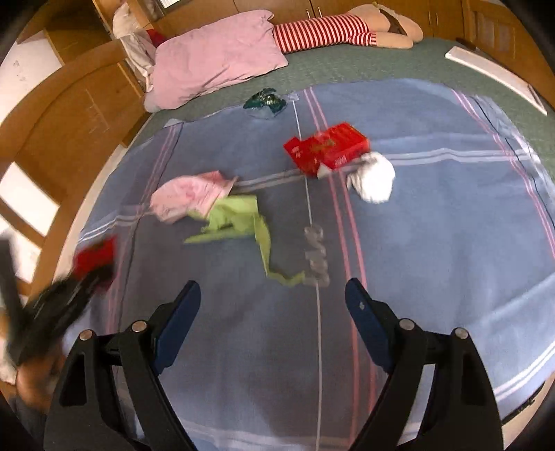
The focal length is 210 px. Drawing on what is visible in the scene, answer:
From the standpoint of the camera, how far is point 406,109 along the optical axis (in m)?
0.285

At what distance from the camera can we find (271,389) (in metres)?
0.149

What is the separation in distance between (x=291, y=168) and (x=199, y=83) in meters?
0.553

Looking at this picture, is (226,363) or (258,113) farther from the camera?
(258,113)

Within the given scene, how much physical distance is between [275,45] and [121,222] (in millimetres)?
754

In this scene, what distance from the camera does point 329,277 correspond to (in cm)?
19.4

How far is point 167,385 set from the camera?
0.550ft

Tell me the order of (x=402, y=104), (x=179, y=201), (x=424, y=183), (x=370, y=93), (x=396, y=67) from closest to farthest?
(x=424, y=183) → (x=179, y=201) → (x=402, y=104) → (x=370, y=93) → (x=396, y=67)

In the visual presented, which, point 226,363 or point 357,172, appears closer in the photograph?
point 226,363

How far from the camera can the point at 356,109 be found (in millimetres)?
318

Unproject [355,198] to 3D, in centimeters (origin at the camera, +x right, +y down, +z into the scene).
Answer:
(9.1, -3.1, 22.9)

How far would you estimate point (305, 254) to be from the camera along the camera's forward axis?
0.213 meters

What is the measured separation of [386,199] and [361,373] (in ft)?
0.590

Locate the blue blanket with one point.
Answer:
(434,243)

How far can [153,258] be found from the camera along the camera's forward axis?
10.85 inches

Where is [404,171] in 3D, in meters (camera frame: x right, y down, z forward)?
(0.162, -0.068, 0.225)

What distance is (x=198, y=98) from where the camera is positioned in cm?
61.7

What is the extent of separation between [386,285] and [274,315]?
109 mm
